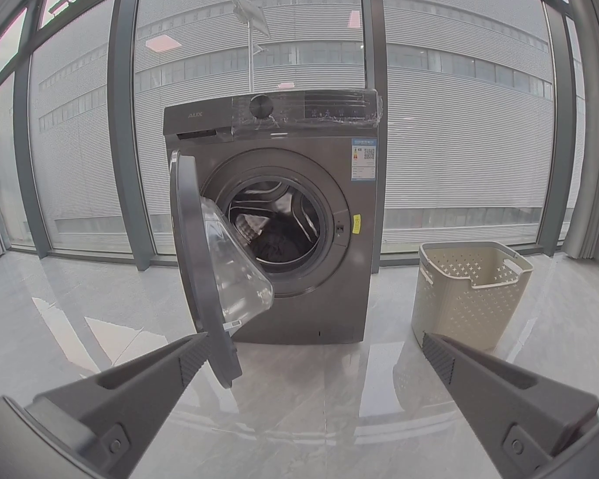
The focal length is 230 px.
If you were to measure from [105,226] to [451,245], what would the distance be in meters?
2.15

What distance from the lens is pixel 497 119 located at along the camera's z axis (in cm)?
94.3

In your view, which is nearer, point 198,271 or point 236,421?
point 198,271

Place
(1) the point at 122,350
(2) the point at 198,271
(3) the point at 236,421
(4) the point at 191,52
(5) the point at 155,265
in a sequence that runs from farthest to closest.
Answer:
(5) the point at 155,265, (4) the point at 191,52, (1) the point at 122,350, (3) the point at 236,421, (2) the point at 198,271

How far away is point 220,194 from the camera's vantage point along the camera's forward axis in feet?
2.00

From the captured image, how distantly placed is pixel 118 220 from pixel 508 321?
2.23 meters

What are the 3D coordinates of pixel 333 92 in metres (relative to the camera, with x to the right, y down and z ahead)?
(0.080, -0.360, 0.487)

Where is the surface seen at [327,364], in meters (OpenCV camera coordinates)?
(0.091, 0.430, 0.725)

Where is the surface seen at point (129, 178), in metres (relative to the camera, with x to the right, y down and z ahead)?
(-1.053, -0.352, 1.181)

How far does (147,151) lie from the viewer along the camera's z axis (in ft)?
3.95

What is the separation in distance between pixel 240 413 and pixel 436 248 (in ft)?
2.81

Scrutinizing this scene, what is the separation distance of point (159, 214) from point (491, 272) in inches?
72.07

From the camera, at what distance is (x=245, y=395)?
62.4cm

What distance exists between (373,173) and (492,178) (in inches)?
45.10

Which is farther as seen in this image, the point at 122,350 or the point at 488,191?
the point at 488,191

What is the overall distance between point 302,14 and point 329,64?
329mm

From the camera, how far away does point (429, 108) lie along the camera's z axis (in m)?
0.97

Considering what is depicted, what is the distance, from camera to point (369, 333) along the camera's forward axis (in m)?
0.84

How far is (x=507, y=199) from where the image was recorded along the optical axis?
1.13 metres

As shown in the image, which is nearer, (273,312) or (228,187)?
(228,187)

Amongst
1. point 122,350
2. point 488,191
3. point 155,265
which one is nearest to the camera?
point 122,350

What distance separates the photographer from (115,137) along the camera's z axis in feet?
3.38

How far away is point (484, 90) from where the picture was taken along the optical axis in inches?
34.93
